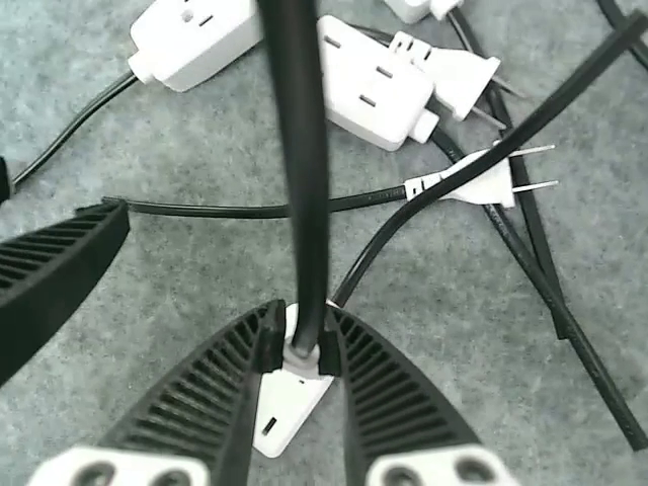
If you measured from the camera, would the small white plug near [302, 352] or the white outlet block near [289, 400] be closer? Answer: The small white plug.
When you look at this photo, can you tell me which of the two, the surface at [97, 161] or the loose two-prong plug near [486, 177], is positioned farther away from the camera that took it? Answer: The surface at [97, 161].
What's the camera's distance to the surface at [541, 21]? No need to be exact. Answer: ~18 cm.
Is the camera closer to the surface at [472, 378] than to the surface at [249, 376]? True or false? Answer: False.
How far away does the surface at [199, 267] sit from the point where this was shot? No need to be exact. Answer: ~19 cm.
